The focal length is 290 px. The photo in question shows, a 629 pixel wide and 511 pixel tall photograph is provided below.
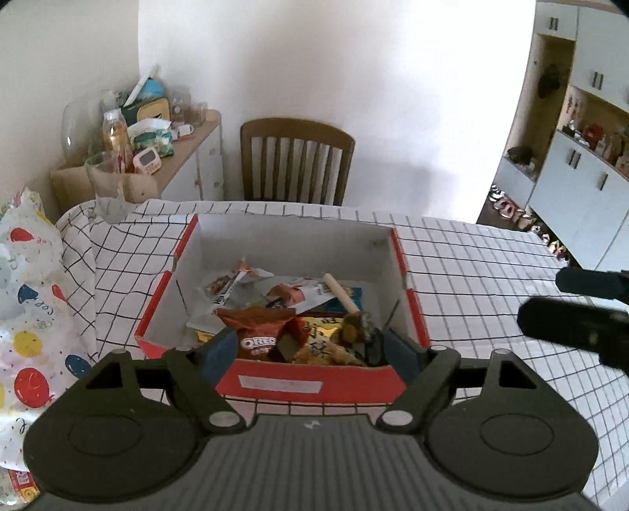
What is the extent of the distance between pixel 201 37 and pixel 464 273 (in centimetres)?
112.2

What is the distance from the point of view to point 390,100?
0.985m

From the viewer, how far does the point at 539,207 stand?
1.981 m

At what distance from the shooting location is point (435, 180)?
47.88 inches

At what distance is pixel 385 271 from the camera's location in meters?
0.403

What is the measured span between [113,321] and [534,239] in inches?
36.52

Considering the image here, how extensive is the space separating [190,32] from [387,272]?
108.0 centimetres

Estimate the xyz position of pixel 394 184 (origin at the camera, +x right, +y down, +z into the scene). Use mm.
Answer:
(366, -343, 1231)

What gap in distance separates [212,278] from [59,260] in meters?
0.273

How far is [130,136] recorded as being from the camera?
0.631m

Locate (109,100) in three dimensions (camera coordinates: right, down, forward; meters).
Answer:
(-0.542, -0.433, 0.563)

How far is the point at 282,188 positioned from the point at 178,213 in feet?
2.291

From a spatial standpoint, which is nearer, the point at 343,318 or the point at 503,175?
the point at 343,318

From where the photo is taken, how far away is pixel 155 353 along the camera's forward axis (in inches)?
9.22

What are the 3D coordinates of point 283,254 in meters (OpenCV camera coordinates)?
(-0.039, -0.011, 0.417)

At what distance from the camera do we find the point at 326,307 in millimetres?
357

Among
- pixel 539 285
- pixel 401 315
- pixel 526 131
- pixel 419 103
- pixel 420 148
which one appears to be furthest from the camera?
pixel 526 131

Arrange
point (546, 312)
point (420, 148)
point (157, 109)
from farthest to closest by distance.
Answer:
point (420, 148) > point (157, 109) > point (546, 312)

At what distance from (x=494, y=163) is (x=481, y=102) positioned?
31.8cm

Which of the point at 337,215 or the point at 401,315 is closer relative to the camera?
the point at 401,315

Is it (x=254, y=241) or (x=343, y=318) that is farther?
(x=254, y=241)

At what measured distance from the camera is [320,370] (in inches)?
9.26

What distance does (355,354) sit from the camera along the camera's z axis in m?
0.300
